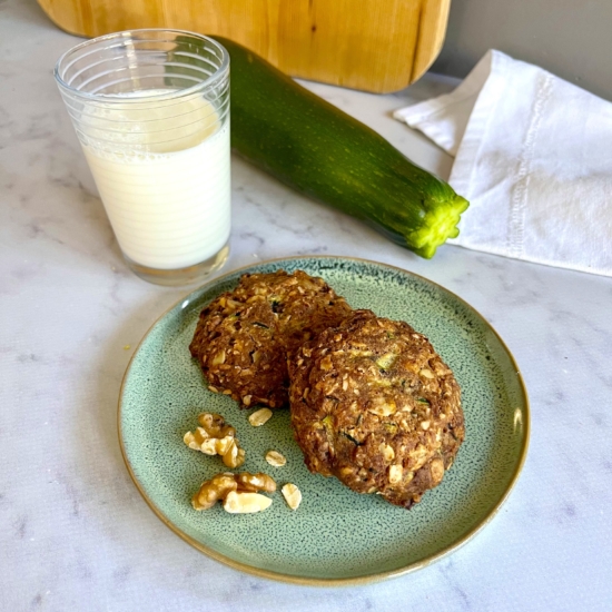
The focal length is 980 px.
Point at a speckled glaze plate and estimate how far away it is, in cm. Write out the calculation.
Position in the image: (326, 504)
Edge pixels: (122, 451), (526, 431)
Apparent size = √((526 - 122)² + (451 - 431)²) = 404 px
Physical size ≈ 19.5 cm
Distance = focal length · physical size / apparent size = 980 · 19.5 / 404 = 47.3 cm
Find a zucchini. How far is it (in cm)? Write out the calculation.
Position in the image: (335, 157)
Edge pixels: (213, 37), (453, 237)
Apparent size = √((453 - 213)² + (237 - 37)²) = 312 px
Physical size ≈ 19.7 cm
Distance = focal length · physical size / apparent size = 980 · 19.7 / 312 = 61.9 cm
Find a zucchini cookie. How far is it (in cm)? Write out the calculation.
Position in the image: (376, 408)
Edge pixels: (325, 331), (430, 486)
Apparent size = √((430 - 325)² + (486 - 331)²) = 187 px
Physical size ≈ 8.6 cm
Distance = focal length · physical size / apparent size = 980 · 8.6 / 187 = 45.1 cm
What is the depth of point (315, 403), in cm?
45.1
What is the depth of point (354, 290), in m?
0.56
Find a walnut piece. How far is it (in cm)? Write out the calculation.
Position in the image: (238, 487)
Edge pixels: (191, 499), (275, 489)
Apparent size = √((275 - 191)² + (499 - 489)²) = 85 px
Physical size ≈ 3.9 cm
Distance = focal length · physical size / apparent size = 980 · 3.9 / 85 = 45.0 cm
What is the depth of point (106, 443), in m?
0.50
